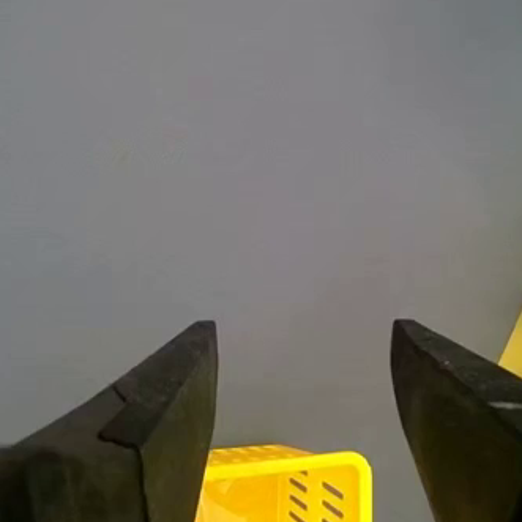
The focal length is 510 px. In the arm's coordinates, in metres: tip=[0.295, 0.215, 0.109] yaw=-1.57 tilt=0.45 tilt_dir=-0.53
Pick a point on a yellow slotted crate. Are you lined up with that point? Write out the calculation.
Yellow slotted crate: at (283, 494)
Where the gripper would land: (223, 305)
Offset right in the image ≈ 0.026 m
Offset up in the image ≈ -0.082 m
Image right, in the arm's axes = (cos(yaw), sin(yaw)) = (cos(-1.57), sin(-1.57)) = (0.001, -1.000)
Image up, in the arm's axes = (-sin(yaw), cos(yaw)) = (1.000, 0.001)
Move = offset right × image right + offset up × image up = 0.026 × (0.001, -1.000) + (-0.082) × (1.000, 0.001) = (-0.082, -0.026) m
Goal = tip + move = (0.295, 0.215) + (-0.082, -0.026) = (0.213, 0.189) m
Distance to move = √((-0.082)² + (-0.026)²) = 0.086 m
Lined up (within 0.02 m)? 0.086 ≥ 0.02, so no
